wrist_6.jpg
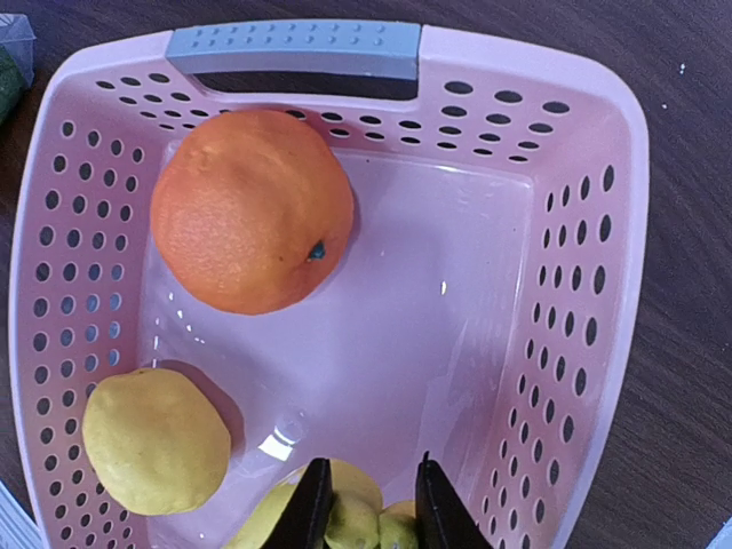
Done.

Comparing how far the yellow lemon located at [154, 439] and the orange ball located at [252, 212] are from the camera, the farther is the yellow lemon.
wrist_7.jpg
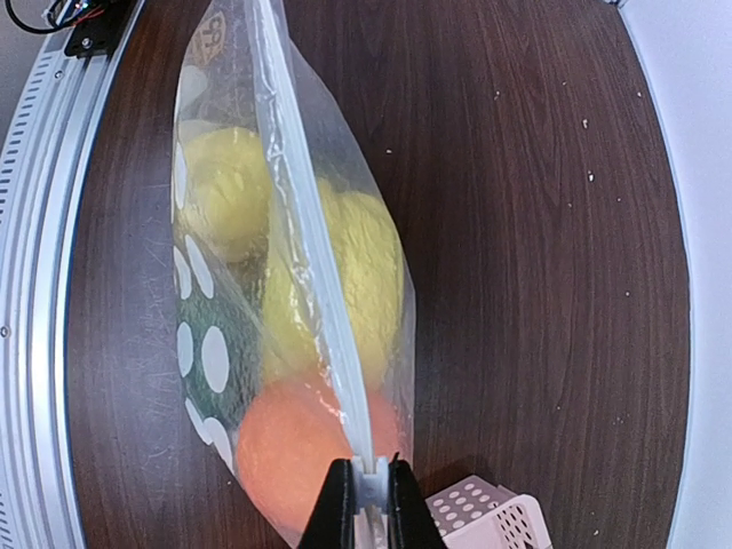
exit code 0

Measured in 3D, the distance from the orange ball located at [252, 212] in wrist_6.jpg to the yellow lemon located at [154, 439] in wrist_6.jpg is 101 millimetres.
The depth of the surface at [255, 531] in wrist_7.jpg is 272 millimetres.
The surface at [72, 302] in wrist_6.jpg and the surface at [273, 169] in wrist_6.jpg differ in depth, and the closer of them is the surface at [273, 169] in wrist_6.jpg.
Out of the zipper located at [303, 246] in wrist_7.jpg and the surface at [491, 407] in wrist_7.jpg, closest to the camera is the zipper located at [303, 246] in wrist_7.jpg.
